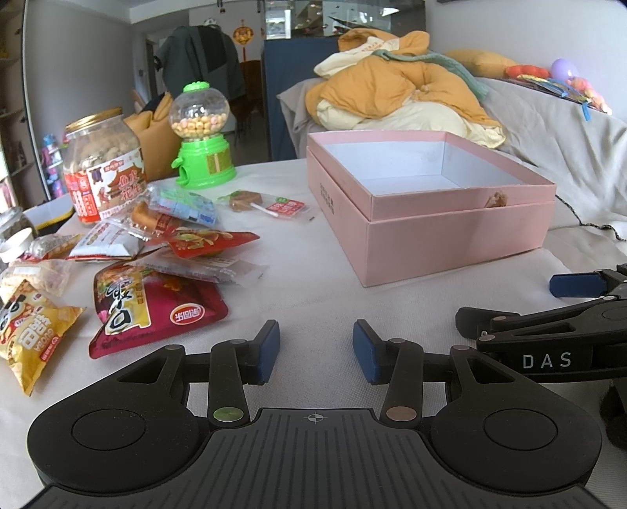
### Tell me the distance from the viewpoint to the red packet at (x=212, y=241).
21.0 centimeters

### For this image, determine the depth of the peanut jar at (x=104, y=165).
27.2 centimeters

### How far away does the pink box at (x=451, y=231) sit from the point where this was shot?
18.9 centimeters

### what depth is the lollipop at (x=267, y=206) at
30.8 centimeters

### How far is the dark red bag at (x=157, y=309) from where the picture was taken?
16.5 centimeters

